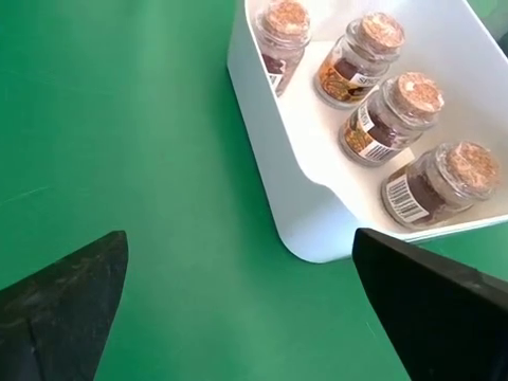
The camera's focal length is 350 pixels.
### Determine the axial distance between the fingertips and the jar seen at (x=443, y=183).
8.5 cm along the approach axis.

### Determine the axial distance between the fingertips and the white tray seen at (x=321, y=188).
5.0 cm along the approach axis.

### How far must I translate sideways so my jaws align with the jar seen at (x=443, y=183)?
12.2 cm to the right.

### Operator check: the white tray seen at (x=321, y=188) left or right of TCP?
The white tray seen at (x=321, y=188)? right.

